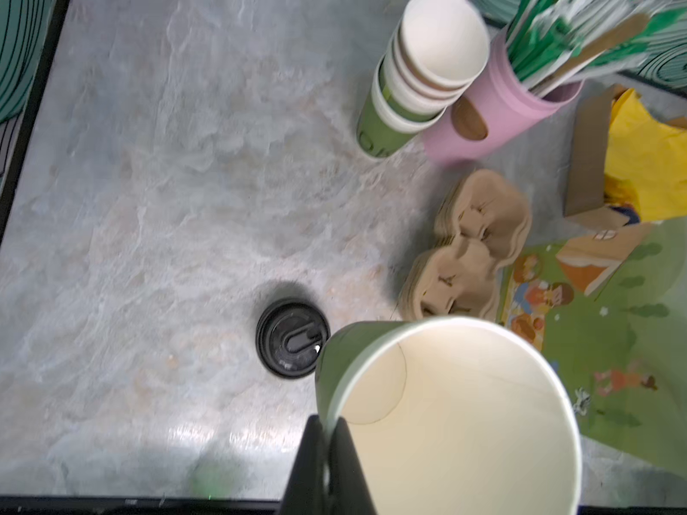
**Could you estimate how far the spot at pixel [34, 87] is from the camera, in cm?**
32.7 cm

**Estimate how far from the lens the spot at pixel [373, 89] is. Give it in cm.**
32.6 cm

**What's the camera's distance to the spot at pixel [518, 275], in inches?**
17.2 in

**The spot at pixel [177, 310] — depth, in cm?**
33.0 cm

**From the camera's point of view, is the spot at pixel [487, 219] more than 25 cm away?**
Yes

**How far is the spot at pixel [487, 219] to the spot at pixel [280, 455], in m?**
0.399 m

